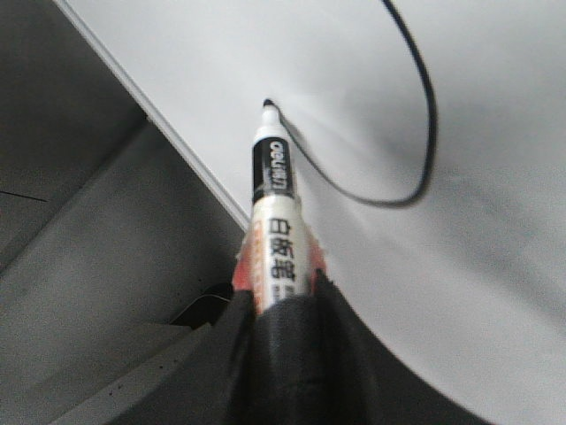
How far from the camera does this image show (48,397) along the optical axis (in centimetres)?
58.8

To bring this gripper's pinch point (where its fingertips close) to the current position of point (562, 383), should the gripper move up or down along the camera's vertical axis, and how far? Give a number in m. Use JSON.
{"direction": "down", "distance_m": 0.025}

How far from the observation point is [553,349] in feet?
0.431

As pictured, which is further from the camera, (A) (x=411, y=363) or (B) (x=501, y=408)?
(A) (x=411, y=363)

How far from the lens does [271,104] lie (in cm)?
17.5

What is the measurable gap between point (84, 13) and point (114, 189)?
2.977ft

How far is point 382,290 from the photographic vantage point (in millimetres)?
196

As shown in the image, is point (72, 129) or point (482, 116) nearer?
point (482, 116)

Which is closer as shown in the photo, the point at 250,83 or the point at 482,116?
the point at 482,116

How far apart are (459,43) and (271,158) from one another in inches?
2.66

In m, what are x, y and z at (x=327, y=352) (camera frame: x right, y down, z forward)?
(0.009, 0.028, 0.083)

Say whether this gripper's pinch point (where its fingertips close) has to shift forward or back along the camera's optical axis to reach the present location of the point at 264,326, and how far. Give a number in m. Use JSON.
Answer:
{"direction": "back", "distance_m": 0.025}

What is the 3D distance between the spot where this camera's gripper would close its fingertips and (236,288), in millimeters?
18

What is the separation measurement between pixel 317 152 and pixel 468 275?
0.071 metres

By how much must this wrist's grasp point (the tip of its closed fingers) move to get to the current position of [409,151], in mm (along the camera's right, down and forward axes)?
(36, -47, 16)

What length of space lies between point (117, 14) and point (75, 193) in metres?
1.029

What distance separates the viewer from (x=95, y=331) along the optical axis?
1.116 meters

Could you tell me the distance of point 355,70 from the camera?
5.14 inches

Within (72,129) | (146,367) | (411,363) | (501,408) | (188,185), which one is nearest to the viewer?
(501,408)

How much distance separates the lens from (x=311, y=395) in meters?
0.070

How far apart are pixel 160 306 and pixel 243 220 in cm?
86.4

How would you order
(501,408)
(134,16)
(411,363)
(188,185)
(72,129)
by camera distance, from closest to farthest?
(501,408) < (411,363) < (134,16) < (72,129) < (188,185)

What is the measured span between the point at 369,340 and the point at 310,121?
100 mm

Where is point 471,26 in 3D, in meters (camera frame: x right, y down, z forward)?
(0.041, -0.038, 0.095)

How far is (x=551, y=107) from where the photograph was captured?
91 mm

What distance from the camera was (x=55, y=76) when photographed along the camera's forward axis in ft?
2.752

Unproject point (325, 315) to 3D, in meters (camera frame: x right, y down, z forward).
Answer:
(0.010, 0.025, 0.097)
